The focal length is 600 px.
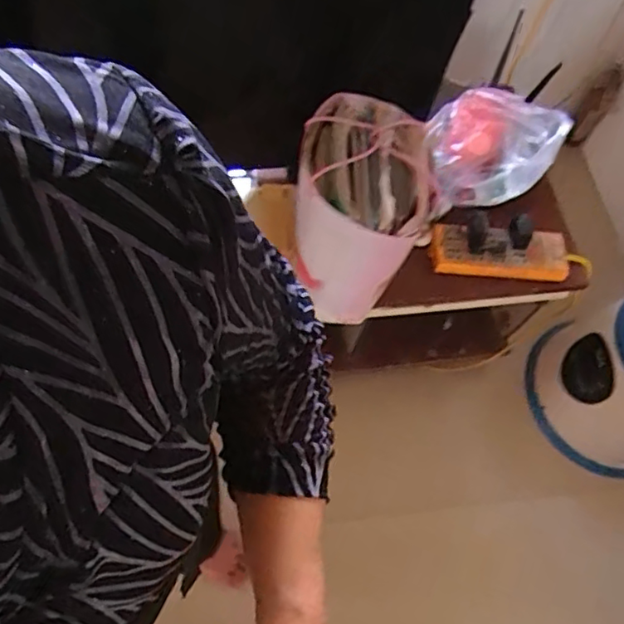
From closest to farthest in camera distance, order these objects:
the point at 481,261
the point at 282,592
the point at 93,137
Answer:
the point at 93,137 → the point at 282,592 → the point at 481,261

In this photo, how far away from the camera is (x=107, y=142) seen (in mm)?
209

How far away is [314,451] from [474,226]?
0.830 meters

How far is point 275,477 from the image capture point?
0.392 m

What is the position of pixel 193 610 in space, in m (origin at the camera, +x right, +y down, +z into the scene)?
(-0.232, 0.585, 1.171)

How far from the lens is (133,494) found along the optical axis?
0.897 ft

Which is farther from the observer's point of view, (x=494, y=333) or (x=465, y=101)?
(x=494, y=333)

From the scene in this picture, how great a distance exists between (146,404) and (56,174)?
10.5cm

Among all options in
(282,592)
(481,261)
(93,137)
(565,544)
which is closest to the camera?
(93,137)

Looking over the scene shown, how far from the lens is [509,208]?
1.138m

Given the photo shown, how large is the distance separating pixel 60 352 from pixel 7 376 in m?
0.023

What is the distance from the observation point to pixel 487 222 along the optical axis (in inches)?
44.41

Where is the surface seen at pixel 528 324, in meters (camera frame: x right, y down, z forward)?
(0.538, 0.032, 1.479)

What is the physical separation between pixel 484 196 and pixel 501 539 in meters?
0.808

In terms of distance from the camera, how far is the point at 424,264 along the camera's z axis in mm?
1126

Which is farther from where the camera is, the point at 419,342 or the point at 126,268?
the point at 419,342

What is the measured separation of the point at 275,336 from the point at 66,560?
16.8 centimetres

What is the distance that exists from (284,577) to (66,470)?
0.180 metres

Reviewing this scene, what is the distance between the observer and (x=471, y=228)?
3.700 feet

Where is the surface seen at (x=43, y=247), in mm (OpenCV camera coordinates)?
(-91, -22, 202)

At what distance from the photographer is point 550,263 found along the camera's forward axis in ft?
3.684

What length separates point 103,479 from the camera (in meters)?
0.254

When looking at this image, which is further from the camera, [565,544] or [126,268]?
[565,544]
